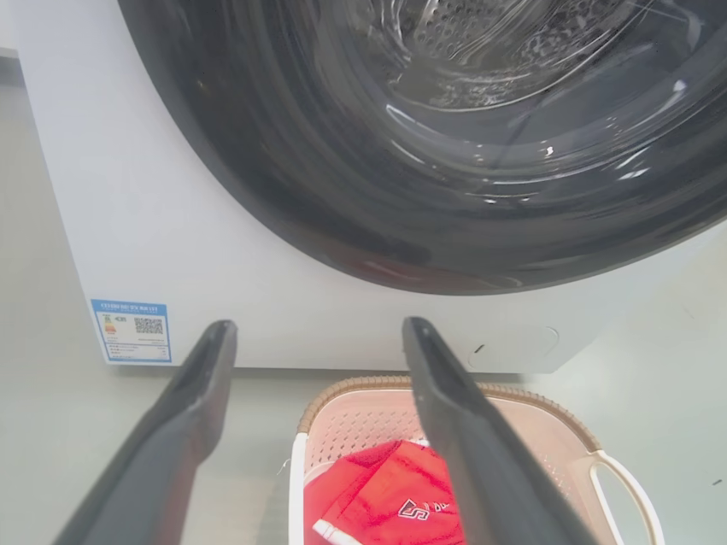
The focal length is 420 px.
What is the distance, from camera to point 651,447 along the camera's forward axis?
2.094 feet

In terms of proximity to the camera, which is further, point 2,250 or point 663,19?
point 2,250

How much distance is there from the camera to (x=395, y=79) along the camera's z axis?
0.274 metres

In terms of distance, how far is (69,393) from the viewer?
441 mm

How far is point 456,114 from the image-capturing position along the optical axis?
0.298m

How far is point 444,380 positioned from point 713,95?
0.319 metres

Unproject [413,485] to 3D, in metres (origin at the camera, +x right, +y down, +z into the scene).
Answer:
(0.049, 0.210, 0.402)

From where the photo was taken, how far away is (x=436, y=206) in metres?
0.311

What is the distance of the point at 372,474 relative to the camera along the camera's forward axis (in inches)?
16.07

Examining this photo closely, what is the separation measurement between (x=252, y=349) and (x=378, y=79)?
32.0 centimetres

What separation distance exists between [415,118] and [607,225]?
6.56 inches

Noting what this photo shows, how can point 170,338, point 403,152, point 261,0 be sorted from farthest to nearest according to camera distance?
1. point 170,338
2. point 403,152
3. point 261,0

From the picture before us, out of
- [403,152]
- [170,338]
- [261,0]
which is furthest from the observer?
[170,338]

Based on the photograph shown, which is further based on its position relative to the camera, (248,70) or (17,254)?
(17,254)

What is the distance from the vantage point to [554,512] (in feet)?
0.195

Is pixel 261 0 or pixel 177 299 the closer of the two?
pixel 261 0

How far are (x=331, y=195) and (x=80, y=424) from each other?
0.387 meters

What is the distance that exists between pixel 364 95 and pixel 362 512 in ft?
1.174

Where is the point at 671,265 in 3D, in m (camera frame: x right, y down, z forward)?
(0.325, -0.007, 0.467)

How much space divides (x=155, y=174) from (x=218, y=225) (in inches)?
2.41

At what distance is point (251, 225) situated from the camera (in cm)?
33.4

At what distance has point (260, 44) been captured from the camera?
223 mm

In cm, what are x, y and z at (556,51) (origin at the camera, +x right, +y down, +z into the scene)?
(12.5, -14.4, 29.1)
